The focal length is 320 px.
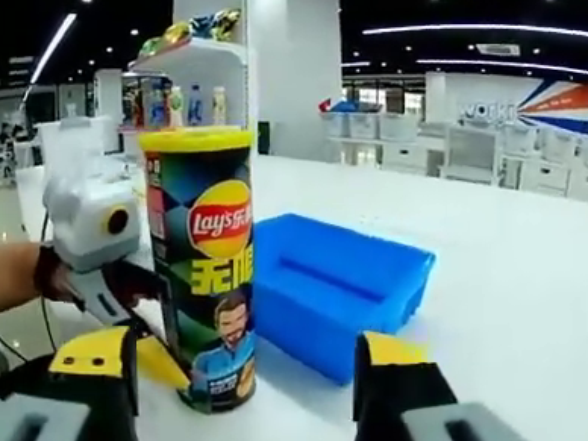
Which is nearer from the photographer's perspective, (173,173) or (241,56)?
(173,173)

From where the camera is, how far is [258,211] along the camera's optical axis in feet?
2.351

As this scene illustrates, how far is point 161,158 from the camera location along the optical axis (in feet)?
0.511

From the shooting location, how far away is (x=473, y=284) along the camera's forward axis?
1.309 ft

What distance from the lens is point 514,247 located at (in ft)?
1.640

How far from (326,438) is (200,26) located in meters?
1.422

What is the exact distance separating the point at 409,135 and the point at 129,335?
9.233ft

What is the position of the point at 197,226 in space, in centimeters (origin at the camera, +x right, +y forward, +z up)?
(-5.1, 16.5, -0.4)

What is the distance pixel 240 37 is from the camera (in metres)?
1.251

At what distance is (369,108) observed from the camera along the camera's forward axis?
277.9cm

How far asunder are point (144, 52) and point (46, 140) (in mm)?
797

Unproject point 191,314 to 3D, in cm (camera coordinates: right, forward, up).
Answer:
(-6.0, 18.2, -5.9)

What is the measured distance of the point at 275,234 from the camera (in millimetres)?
447

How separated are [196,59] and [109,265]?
1.320m

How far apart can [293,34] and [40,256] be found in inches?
125.22

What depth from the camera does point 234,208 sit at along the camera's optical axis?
6.73 inches

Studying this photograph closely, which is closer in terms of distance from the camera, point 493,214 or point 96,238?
point 96,238

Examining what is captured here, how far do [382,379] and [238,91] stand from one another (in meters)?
1.431

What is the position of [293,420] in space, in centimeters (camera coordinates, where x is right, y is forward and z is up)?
(0.5, 21.4, -15.6)

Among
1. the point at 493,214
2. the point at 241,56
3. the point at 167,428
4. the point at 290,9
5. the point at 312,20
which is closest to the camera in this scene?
the point at 167,428

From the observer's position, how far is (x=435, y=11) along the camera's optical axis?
379.9 cm

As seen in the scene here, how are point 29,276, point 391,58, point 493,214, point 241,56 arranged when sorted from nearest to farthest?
point 29,276 → point 493,214 → point 241,56 → point 391,58

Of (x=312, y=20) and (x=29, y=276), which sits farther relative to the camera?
(x=312, y=20)
